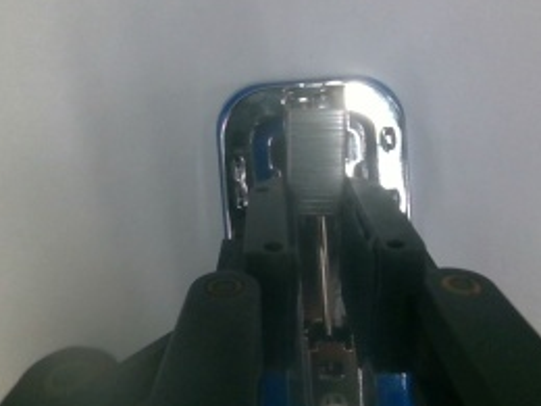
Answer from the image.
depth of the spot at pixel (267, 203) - 0.091 m
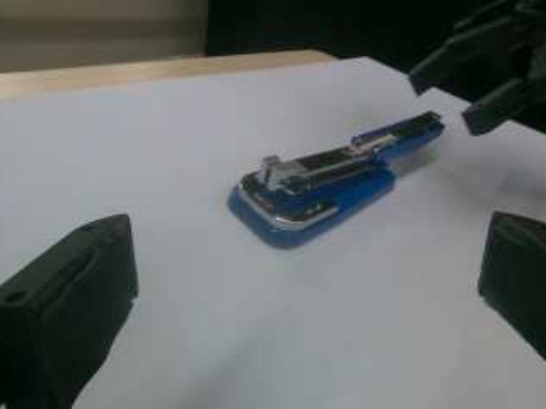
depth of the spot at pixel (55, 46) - 1.263 m
